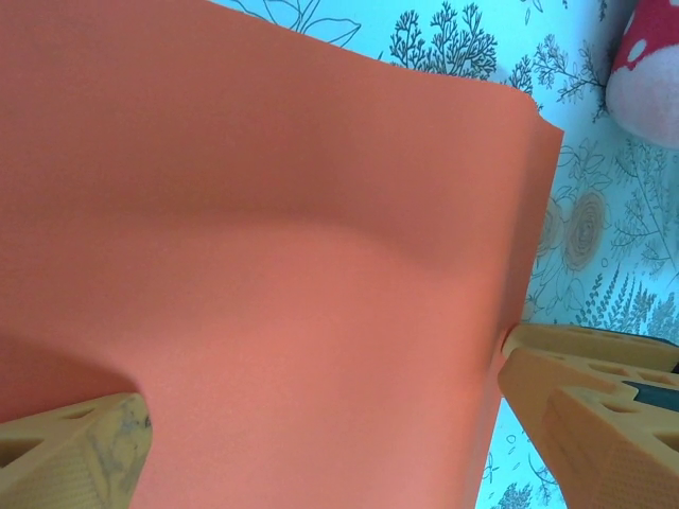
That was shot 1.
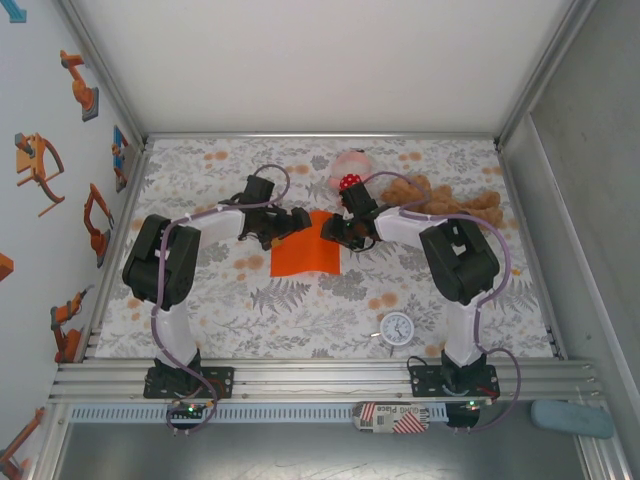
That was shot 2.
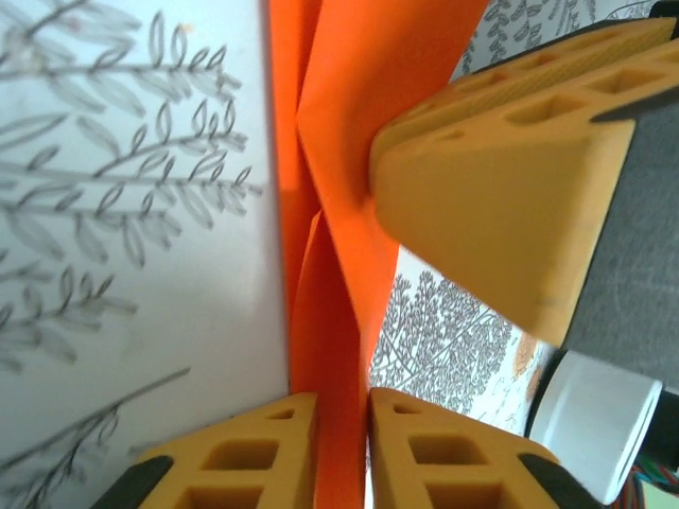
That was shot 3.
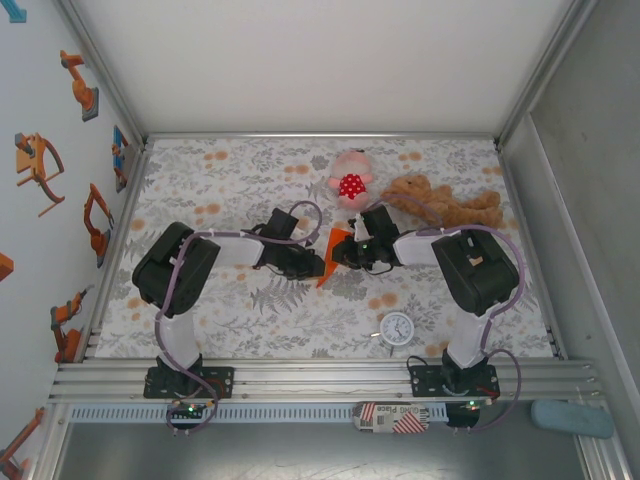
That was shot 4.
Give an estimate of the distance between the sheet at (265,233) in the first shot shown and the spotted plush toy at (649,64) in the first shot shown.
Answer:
The estimated distance from the spotted plush toy at (649,64) in the first shot shown to the sheet at (265,233) in the first shot shown is 15.0 centimeters.
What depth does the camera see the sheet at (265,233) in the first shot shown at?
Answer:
The depth at the sheet at (265,233) in the first shot shown is 10.2 centimeters.
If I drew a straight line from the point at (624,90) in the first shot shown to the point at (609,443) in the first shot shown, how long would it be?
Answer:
The 3D distance between the point at (624,90) in the first shot shown and the point at (609,443) in the first shot shown comes to 14.6 centimeters.
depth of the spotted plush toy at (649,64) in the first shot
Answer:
In camera coordinates, the spotted plush toy at (649,64) in the first shot has a depth of 14.7 centimeters.
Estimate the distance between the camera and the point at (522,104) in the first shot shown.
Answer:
Seen from the camera, the point at (522,104) in the first shot shown lies at a depth of 13.9 centimeters.
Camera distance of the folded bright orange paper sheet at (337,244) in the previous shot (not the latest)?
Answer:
The folded bright orange paper sheet at (337,244) in the previous shot (not the latest) sits 8.3 centimeters from the camera.
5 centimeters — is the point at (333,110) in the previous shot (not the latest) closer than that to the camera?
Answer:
No
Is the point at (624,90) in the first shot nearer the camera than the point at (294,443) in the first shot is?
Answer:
No
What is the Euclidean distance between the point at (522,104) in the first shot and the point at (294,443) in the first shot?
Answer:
The 3D distance between the point at (522,104) in the first shot and the point at (294,443) in the first shot comes to 13.2 centimeters.
